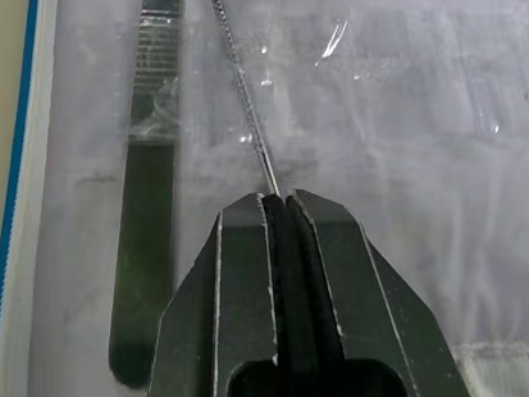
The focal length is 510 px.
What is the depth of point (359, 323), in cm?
6.1
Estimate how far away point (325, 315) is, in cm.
6.3
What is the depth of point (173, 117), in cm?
11.0
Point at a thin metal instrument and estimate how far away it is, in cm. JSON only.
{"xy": [142, 293], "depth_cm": 9.5}
